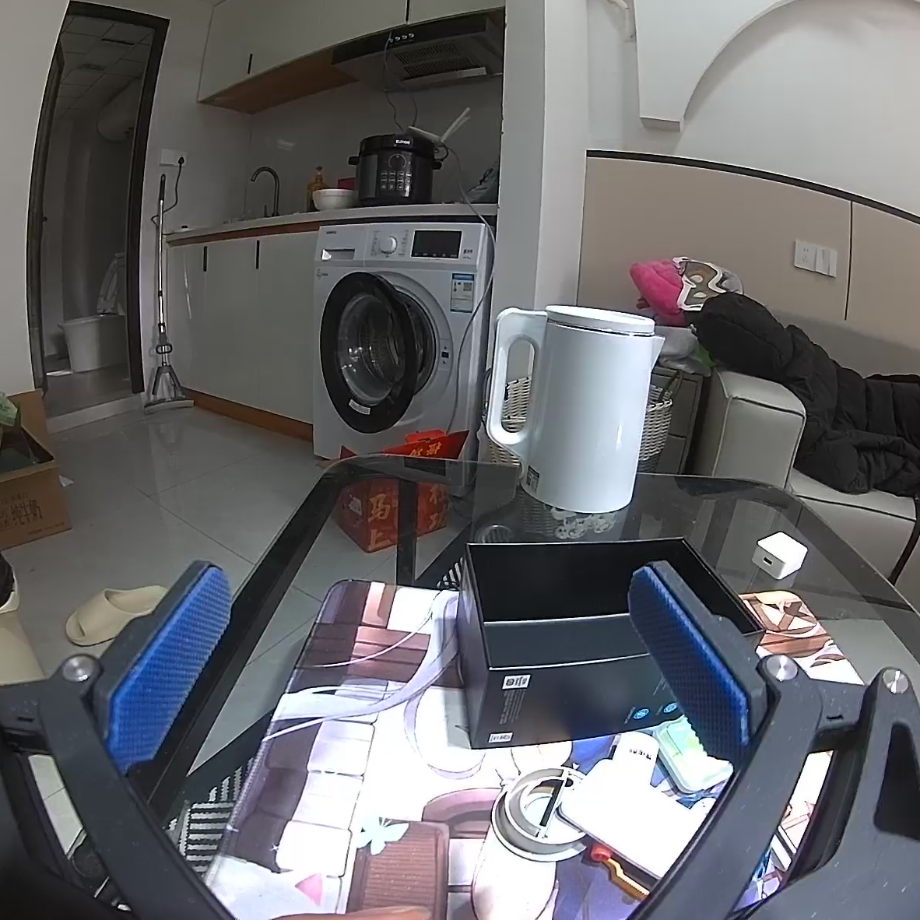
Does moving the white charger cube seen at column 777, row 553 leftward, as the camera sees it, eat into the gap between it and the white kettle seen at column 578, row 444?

yes

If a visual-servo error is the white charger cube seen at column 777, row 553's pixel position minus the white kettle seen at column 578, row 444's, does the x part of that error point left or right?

right

